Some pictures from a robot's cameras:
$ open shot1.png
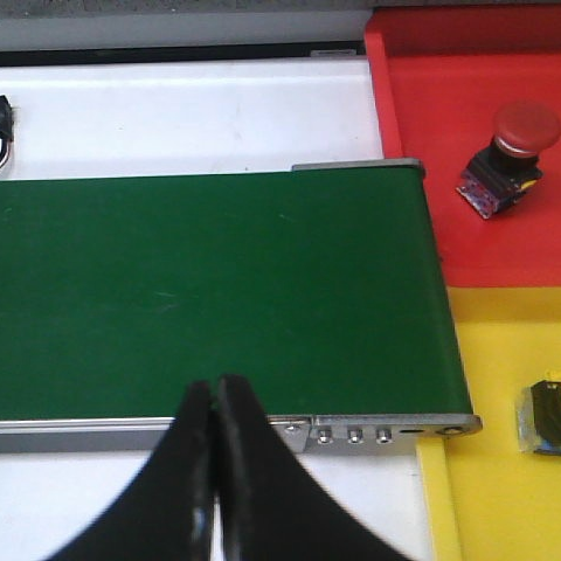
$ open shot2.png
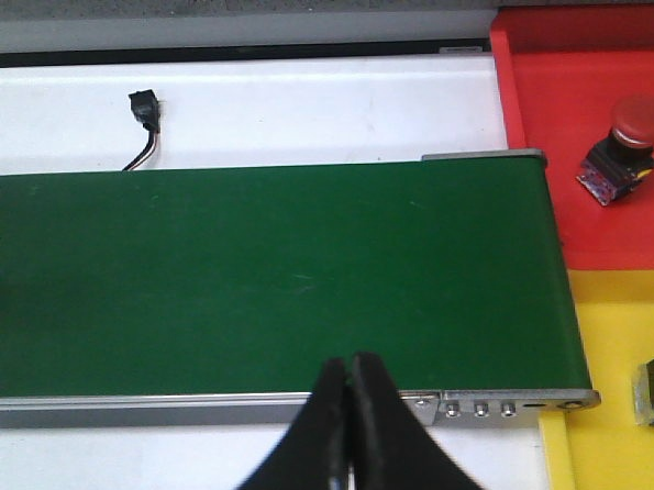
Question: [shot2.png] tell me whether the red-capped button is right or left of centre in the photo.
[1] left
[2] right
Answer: 2

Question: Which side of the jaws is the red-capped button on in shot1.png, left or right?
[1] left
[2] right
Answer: 2

